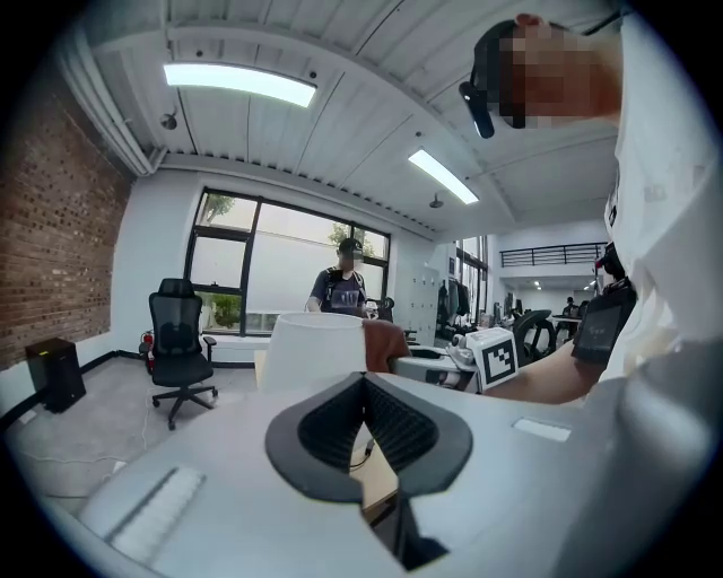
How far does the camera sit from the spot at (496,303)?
3.97 meters

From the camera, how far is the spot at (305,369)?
0.17 meters

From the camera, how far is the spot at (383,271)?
3.60 meters

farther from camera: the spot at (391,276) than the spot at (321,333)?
yes

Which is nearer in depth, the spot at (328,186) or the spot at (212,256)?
the spot at (212,256)

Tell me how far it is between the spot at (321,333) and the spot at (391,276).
3.37 meters

